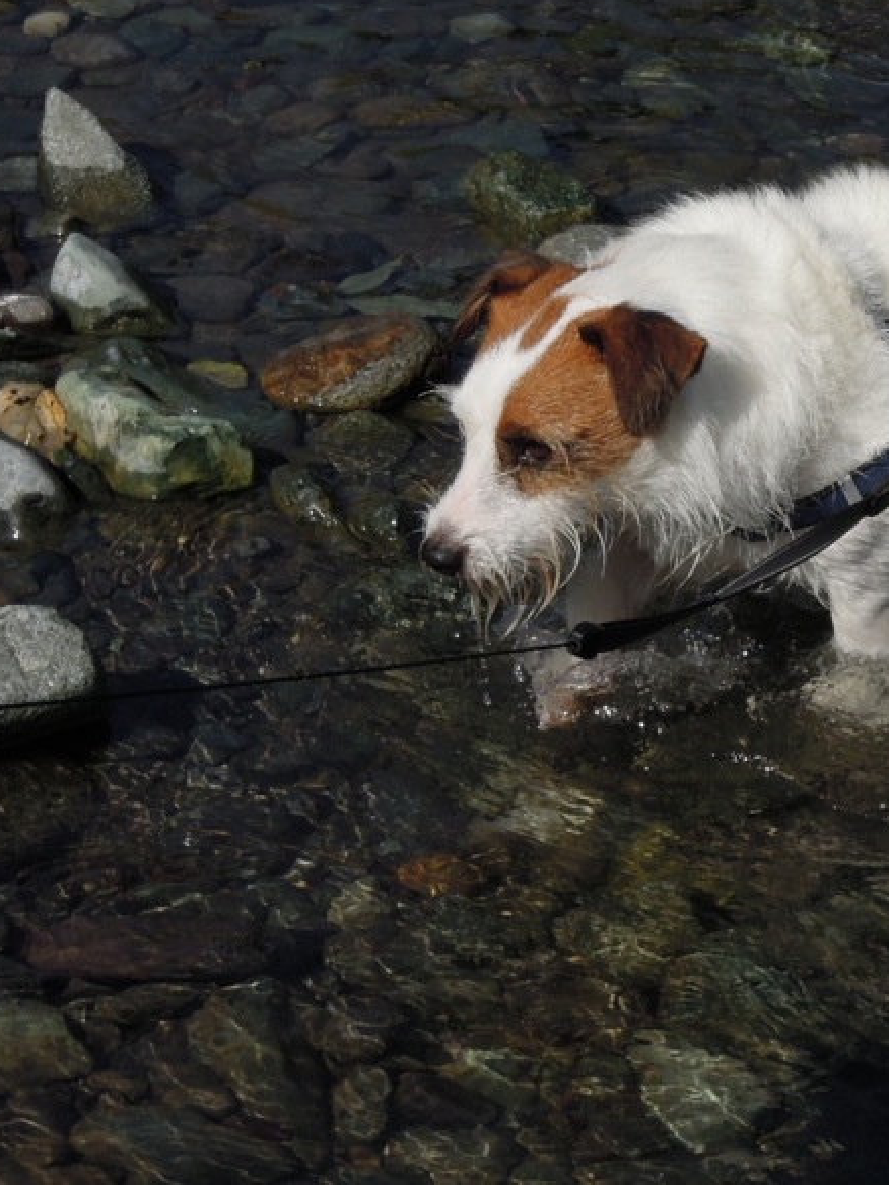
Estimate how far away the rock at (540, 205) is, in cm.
374.3
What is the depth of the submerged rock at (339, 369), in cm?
359.5
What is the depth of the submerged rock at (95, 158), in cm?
373.9
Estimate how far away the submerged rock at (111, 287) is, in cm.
367.1
